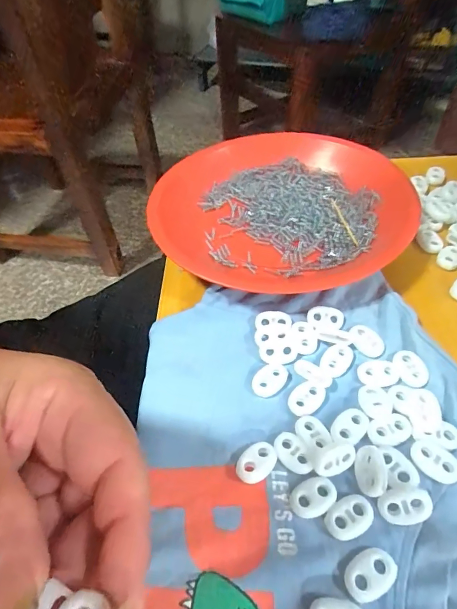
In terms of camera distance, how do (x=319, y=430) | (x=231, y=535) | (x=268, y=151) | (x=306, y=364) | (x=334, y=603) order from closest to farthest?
(x=334, y=603), (x=231, y=535), (x=319, y=430), (x=306, y=364), (x=268, y=151)

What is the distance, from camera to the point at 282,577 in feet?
0.534

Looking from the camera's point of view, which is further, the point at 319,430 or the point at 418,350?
the point at 418,350

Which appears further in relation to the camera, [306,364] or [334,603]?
[306,364]

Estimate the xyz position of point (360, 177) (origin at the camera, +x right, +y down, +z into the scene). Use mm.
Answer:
(109, -105, 317)

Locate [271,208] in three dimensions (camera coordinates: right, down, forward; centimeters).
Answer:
(3.4, -7.6, 30.5)

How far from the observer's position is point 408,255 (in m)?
0.282

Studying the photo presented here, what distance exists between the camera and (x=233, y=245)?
291 millimetres

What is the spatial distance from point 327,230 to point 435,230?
8.3 centimetres

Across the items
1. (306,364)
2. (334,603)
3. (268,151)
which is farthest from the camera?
(268,151)

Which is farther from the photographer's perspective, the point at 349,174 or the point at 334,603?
the point at 349,174

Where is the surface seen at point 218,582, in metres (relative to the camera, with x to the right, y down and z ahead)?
(-0.004, 0.118, 0.164)

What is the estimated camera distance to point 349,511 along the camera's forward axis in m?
0.172

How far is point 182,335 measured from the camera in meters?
0.244

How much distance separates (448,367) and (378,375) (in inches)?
1.58

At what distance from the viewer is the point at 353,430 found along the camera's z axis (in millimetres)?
196

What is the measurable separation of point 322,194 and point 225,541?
0.836 ft

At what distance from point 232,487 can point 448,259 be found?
0.686 ft

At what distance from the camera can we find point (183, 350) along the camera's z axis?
240 mm

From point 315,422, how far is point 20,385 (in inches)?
5.46

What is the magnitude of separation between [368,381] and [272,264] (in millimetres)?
104

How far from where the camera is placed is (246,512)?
7.09 inches

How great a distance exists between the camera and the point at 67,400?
128 mm
